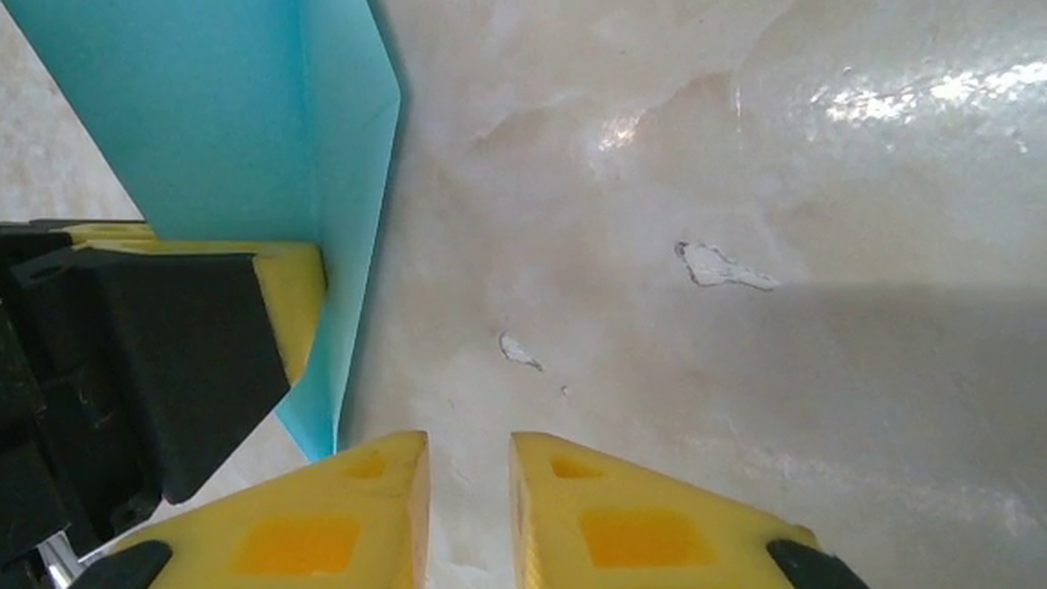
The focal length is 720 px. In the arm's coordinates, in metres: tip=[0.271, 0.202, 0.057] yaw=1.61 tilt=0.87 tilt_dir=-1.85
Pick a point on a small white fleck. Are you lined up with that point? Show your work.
Small white fleck: pixel (722, 268)
Going straight down, the gripper lands at: (674, 360)
Offset right in the image ≈ 0.007 m
Offset up in the image ≈ 0.019 m
Image right, in the arm's axes = (cos(yaw), sin(yaw)) = (cos(1.61), sin(1.61)) = (-0.039, 0.999)
Image up, in the arm's axes = (-sin(yaw), cos(yaw)) = (-0.999, -0.039)
Move = offset right × image right + offset up × image up = 0.007 × (-0.039, 0.999) + 0.019 × (-0.999, -0.039) = (-0.019, 0.006) m
Target = tip + move = (0.271, 0.202) + (-0.019, 0.006) = (0.252, 0.208) m
Distance to move = √((-0.019)² + 0.006²) = 0.01992 m
Lined up (within 0.02 m)? 0.01992 < 0.02, so yes
